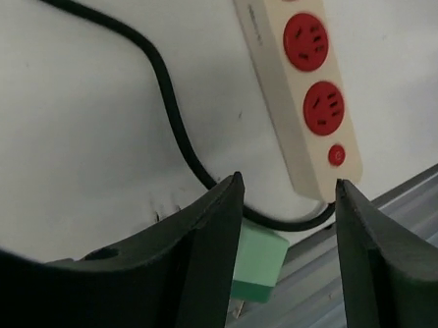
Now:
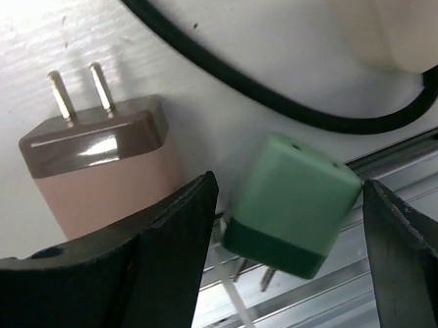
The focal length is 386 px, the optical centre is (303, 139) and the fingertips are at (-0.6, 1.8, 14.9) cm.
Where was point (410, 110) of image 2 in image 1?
[321, 216]
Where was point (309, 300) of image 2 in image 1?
out of view
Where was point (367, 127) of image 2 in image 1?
[301, 228]
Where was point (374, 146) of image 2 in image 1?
[299, 238]
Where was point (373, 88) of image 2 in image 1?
[304, 207]
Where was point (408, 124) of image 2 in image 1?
[320, 224]
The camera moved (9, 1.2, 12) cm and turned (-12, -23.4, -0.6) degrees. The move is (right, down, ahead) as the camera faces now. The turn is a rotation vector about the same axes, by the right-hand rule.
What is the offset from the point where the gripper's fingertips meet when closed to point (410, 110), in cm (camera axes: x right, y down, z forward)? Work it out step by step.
Match in image 1: (321, 216)
Lens distortion: small
With the camera's turn undone = (321, 216) rotated by (12, 23.4, 0.6) degrees = (490, 138)
Parallax in x = 490 − 410 = 80 px
Pixels from centre = 490 − 303 = 187 px
Depth = (focal length × move right − pixels from centre × move ahead) / parallax = (386 × 9 − 187 × 12) / 80 = (3474 − 2244) / 80 = 1230 / 80 = 15.4 cm
Right of the camera = (x − centre x) × depth / focal length = (410 − 303) × 15.4 / 386 = 4.3 cm
Down from the camera = (y − centre y) × depth / focal length = (110 − 139) × 15.4 / 386 = -1.2 cm
From the fingertips = (right, down, depth) − fingertips = (4.3, -1.2, 15.4) − (-0.6, 1.8, 14.9) = (4.9, -3.0, 0.5) cm
Between the fingers? no
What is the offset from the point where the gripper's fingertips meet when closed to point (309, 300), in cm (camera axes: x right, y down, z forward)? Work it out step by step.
Match in image 1: out of view, so can't triangulate
Depth by eye ≈ 18.7 cm
Right of the camera = (x − centre x) × depth / focal length = (309 − 303) × 18.7 / 386 = 0.3 cm
Down from the camera = (y − centre y) × depth / focal length = (300 − 139) × 18.7 / 386 = 7.8 cm
From the fingertips = (right, down, depth) − fingertips = (0.3, 7.8, 18.7) − (-0.6, 1.8, 14.9) = (0.9, 6.0, 3.8) cm
Between the fingers? no
